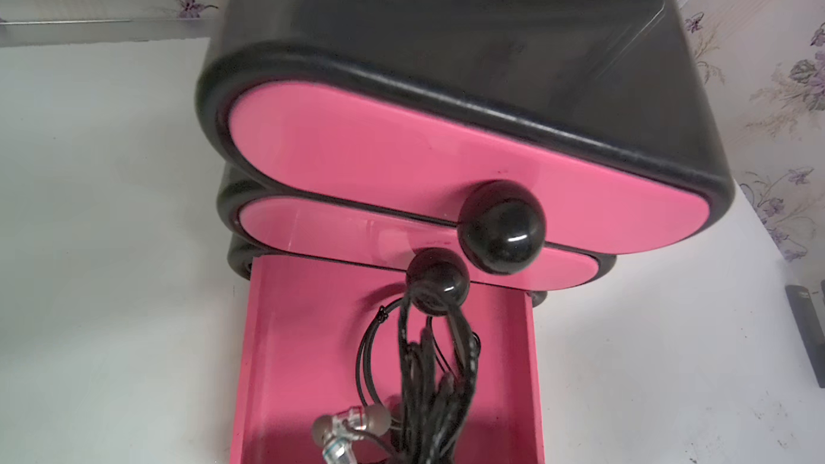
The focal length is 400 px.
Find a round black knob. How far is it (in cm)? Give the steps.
Pixel: (501, 231)
Edge pixels: (501, 181), (501, 274)
Size in pixels = 274 − 181 = 93 px
Real size ≈ 2.9 cm
Depth = focal length × real size / size in pixels = 400 × 2.9 / 93 = 12.5 cm
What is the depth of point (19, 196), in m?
0.223
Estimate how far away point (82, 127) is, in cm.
24.7
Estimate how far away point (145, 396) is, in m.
0.212
